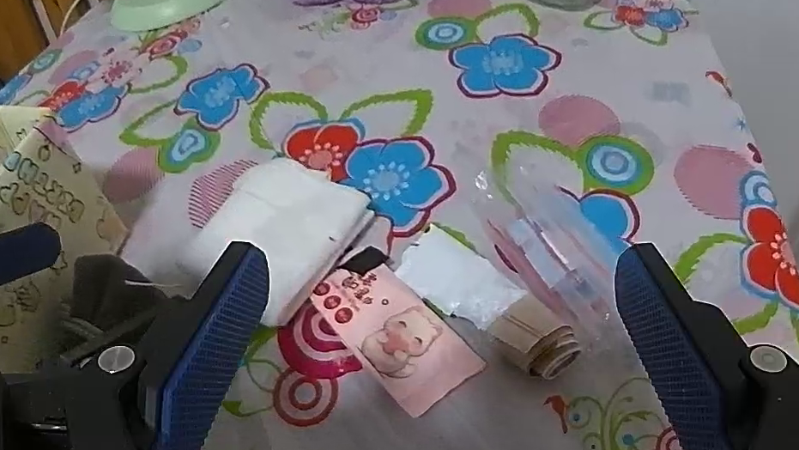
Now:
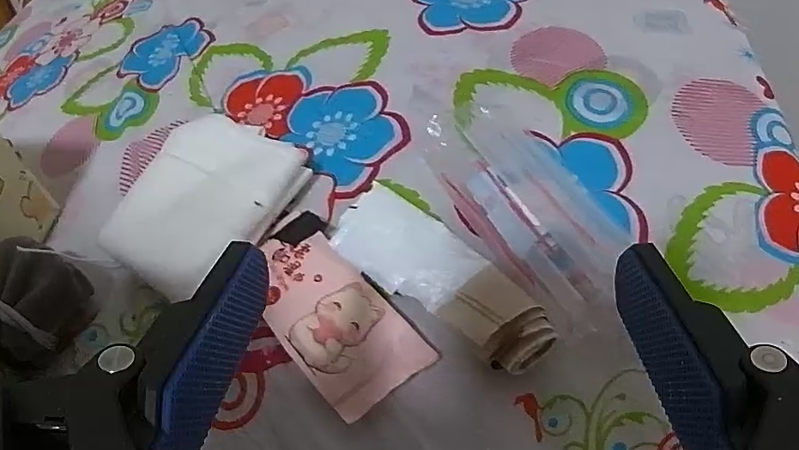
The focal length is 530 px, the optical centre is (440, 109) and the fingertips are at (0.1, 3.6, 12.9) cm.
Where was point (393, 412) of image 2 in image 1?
[449, 409]
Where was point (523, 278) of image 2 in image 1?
[555, 305]
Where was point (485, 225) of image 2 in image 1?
[522, 262]
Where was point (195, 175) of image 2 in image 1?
[267, 211]
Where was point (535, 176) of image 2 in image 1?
[563, 224]
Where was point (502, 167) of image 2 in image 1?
[537, 215]
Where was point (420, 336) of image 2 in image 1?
[471, 349]
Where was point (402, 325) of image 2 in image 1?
[456, 340]
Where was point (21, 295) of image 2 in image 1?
[95, 310]
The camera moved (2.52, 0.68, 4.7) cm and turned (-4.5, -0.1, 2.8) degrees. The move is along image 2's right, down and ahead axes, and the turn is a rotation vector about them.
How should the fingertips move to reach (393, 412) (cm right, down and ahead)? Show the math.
Same point in image 1: (449, 409)
Lens distortion: too large to triangulate
Depth ~ 15.6 cm
Right of the camera ~ -1.6 cm
Down from the camera ~ 10.1 cm
From the fingertips = (right, down, depth) - fingertips = (-1.6, 10.1, 15.6) - (0.1, 3.6, 12.9) = (-1.7, 6.5, 2.7) cm
Would closing now pinch that exact spot? no
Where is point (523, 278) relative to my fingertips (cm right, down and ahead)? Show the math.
Same point in image 1: (555, 305)
Lens distortion: too large to triangulate
Depth ~ 16.9 cm
Right of the camera ~ 2.8 cm
Down from the camera ~ 5.6 cm
From the fingertips = (right, down, depth) - fingertips = (2.8, 5.6, 16.9) - (0.1, 3.6, 12.9) = (2.7, 2.0, 4.0) cm
Would closing now pinch that exact spot? no
